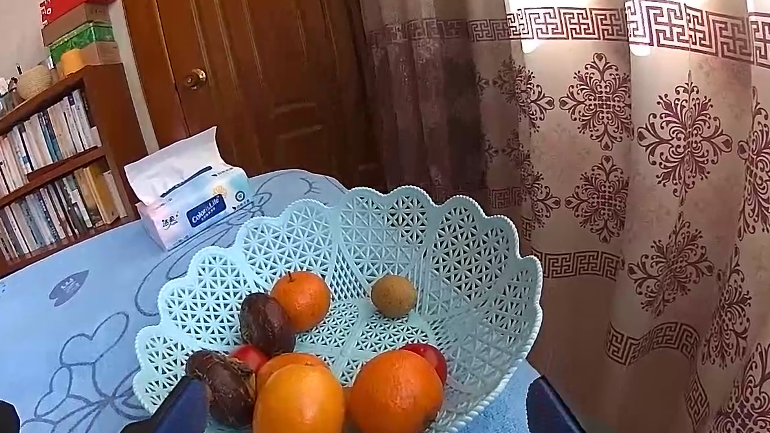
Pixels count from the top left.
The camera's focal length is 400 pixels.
Teleop here, how wide is the small brown fruit so I can set the jaws? (in millimetres) Answer in a sentence.
=> To fit around the small brown fruit, the fingers should spread 28 mm.
How distant is the curtain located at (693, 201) from the pale green lattice basket located at (433, 246)? (in millimetres) Answer in a sentence.
=> The curtain lies at a distance from the pale green lattice basket of about 348 mm.
How far into the scene is the curtain, counting from the camera? (in millimetres) Answer in a sentence.
=> In camera coordinates, the curtain has a depth of 339 mm.
